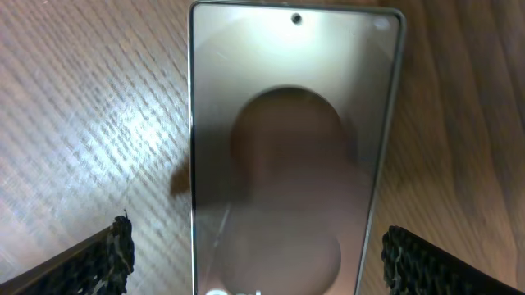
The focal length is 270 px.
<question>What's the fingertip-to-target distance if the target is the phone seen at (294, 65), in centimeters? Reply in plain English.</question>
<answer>6.9 cm.</answer>
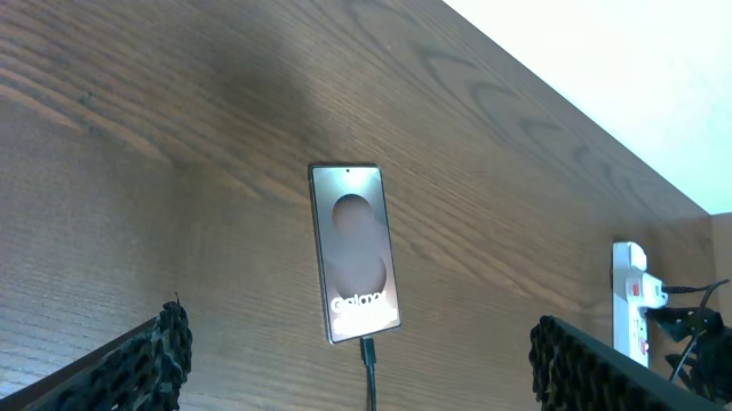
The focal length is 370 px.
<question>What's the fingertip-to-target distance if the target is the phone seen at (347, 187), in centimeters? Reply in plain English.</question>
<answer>27.0 cm.</answer>
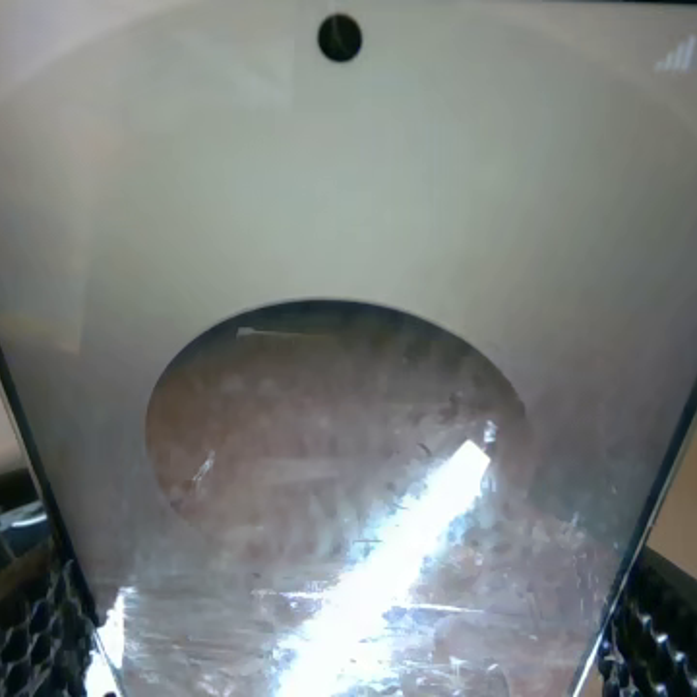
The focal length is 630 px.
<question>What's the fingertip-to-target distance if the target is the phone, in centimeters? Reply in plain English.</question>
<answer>5.6 cm.</answer>
